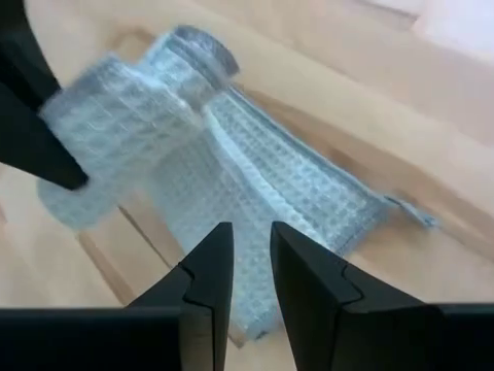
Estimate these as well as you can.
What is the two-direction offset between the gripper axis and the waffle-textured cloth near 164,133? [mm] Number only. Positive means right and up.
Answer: -32, 31
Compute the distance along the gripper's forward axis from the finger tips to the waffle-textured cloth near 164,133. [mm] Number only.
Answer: 22
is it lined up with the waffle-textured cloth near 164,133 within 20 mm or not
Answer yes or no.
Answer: no
